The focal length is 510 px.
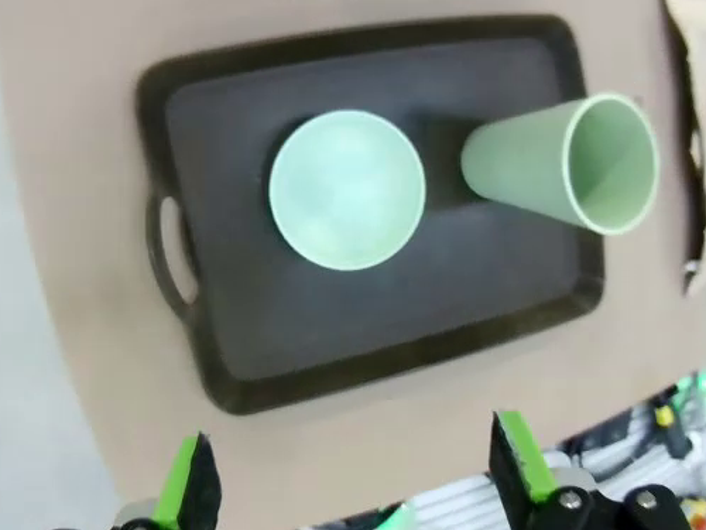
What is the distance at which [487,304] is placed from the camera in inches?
18.52

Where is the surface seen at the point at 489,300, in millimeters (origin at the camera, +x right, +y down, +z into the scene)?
(128, 33, 470)

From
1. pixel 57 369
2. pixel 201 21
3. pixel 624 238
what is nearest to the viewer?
pixel 201 21

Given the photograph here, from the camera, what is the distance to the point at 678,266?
540mm

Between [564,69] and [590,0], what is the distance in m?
0.099

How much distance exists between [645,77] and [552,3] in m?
0.144

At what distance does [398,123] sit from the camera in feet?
1.364

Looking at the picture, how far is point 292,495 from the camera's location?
466mm

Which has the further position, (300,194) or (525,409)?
(525,409)

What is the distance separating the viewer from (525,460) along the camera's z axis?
111mm

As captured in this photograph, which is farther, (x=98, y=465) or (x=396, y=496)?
(x=396, y=496)

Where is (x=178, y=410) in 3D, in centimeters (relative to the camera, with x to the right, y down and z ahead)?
(-15.2, 12.9, 42.1)

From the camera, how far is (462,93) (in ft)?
1.394

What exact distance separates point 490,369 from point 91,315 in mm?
374

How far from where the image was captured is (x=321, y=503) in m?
0.475

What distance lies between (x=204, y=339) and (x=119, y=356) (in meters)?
0.079

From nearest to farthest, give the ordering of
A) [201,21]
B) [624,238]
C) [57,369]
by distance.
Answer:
[201,21] < [57,369] < [624,238]

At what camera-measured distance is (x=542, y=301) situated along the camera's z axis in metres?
0.486

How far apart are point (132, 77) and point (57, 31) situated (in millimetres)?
79

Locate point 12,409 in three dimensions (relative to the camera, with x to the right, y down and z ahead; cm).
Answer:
(-32.1, 14.1, 39.8)

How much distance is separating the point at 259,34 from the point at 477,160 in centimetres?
20.4

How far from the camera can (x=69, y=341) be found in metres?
0.386
